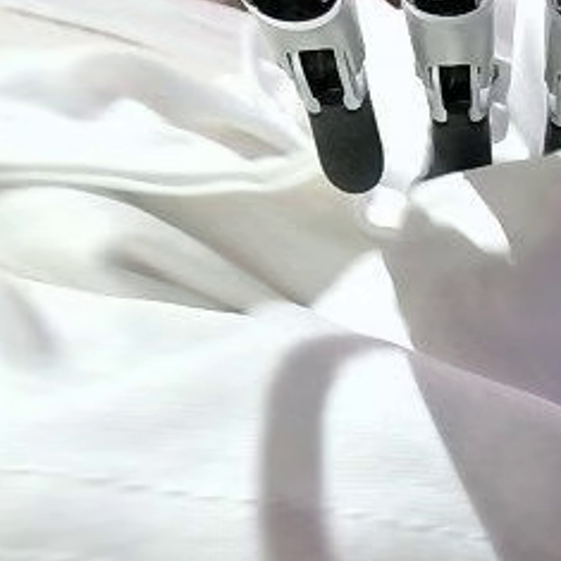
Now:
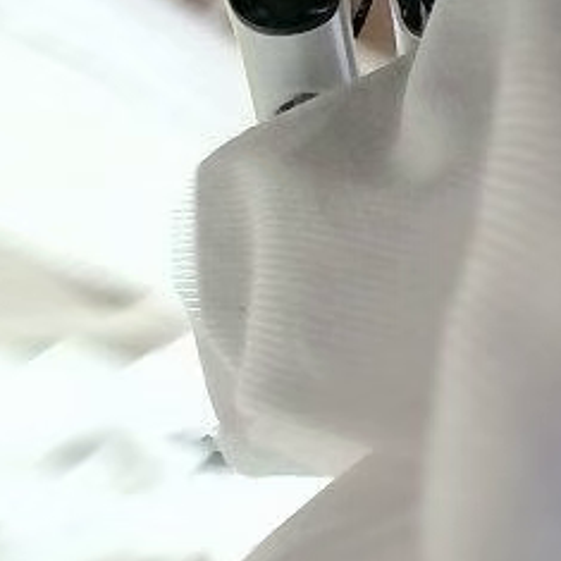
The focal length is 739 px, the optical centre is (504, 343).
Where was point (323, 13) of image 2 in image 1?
on the gripper
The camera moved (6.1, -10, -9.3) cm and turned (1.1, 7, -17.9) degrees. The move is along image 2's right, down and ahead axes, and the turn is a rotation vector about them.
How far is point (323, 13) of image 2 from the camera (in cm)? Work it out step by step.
In image 1: it moves with the camera, so can't triangulate
Depth ≈ 10.5 cm
